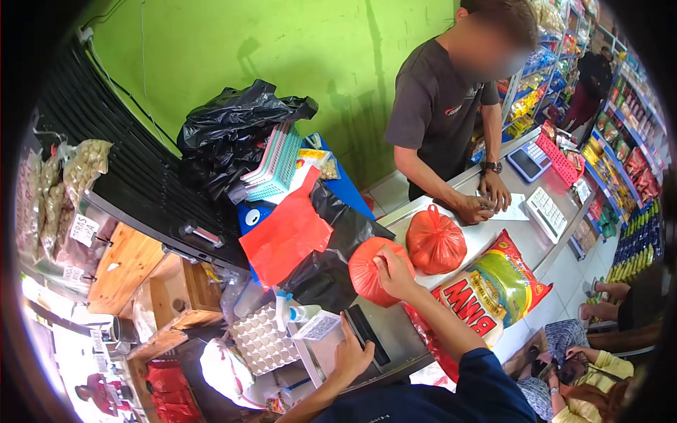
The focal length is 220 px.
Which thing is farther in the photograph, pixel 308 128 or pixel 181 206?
pixel 308 128

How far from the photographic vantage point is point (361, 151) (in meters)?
1.309

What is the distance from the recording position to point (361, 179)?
153.7 cm

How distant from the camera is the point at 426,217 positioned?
56.9 cm

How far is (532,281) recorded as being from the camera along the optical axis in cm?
38.0

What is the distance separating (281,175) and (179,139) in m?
0.378

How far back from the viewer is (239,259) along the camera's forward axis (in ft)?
2.638

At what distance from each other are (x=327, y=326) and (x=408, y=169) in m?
0.508

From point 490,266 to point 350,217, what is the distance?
0.433m

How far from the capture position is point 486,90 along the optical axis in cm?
51.6

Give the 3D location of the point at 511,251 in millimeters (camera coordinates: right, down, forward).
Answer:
(454, 88, 467)

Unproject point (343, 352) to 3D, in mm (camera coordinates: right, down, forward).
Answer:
(-6, 282, 397)

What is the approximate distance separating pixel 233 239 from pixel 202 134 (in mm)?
481

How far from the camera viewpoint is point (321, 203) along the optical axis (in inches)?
25.68

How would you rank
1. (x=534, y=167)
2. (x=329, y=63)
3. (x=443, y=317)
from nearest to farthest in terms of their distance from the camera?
1. (x=443, y=317)
2. (x=329, y=63)
3. (x=534, y=167)

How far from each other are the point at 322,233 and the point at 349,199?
17.0 cm

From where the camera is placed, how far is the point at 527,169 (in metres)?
0.851

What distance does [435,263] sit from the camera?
52.9cm

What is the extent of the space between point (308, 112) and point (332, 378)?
2.465 ft

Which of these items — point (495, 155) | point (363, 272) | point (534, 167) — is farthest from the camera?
point (534, 167)

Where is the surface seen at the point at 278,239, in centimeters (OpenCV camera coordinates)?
(-22.4, 6.4, 69.0)

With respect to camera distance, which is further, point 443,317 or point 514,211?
point 514,211

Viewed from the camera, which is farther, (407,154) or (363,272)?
(407,154)
